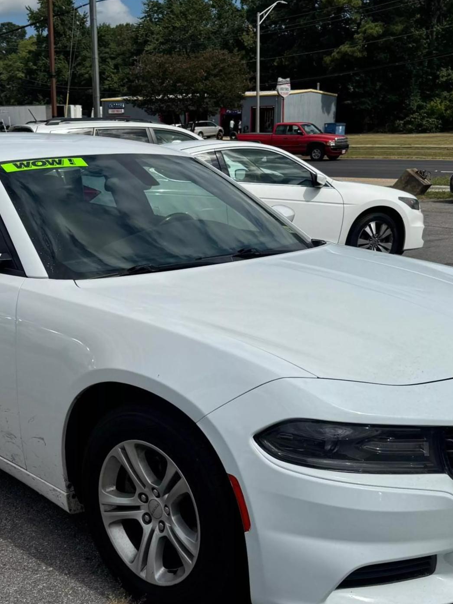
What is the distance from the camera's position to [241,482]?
2.40m

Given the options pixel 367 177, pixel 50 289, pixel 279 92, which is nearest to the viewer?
pixel 50 289

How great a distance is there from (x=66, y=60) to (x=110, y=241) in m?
80.3

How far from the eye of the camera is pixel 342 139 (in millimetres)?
38541

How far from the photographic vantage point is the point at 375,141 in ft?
195

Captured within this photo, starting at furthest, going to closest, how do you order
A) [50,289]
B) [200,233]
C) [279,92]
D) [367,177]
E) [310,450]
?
[279,92] > [367,177] > [200,233] > [50,289] > [310,450]

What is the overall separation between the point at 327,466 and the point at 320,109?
205 ft

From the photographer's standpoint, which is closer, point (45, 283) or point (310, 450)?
point (310, 450)

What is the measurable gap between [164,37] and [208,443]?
76988mm

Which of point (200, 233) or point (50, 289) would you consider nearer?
point (50, 289)

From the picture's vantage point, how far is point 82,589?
295cm

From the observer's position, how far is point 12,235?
3.34m

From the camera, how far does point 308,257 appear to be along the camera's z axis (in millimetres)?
3726

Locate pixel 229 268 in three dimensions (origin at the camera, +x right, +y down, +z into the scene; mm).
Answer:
(9, -131, 3413)

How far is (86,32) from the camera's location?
70.9 m

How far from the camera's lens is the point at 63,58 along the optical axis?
78.5 meters

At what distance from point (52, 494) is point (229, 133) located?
193ft

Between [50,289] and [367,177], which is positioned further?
[367,177]

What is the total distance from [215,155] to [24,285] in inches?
281

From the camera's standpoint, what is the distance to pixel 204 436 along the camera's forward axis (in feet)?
8.27

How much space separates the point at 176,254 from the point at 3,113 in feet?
221

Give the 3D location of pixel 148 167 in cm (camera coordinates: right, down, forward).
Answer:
(-37, -63, 399)

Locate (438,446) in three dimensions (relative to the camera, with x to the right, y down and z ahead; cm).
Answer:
(60, 41, 243)
